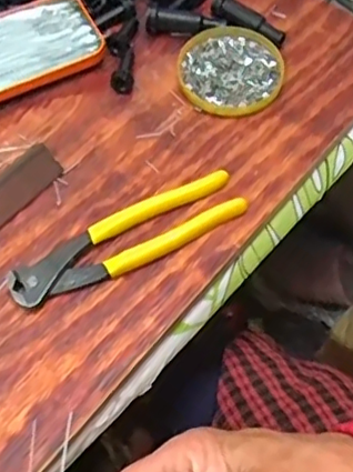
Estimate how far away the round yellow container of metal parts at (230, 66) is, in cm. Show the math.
Edge pixels: (177, 71), (284, 71)
Actual size across the line of sight ≈ 8.6 cm
Apparent size = 284 − 177 = 107 px
Focal length ≈ 640 px
Depth = focal length × actual size / apparent size = 640 × 8.6 / 107 = 51.4 cm
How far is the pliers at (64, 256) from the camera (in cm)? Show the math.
Edge pixels: (10, 297), (228, 174)
Actual size across the line of sight ≈ 17.1 cm
Apparent size = √((228 − 10)² + (297 − 174)²) = 250 px
Depth = focal length × actual size / apparent size = 640 × 17.1 / 250 = 43.8 cm
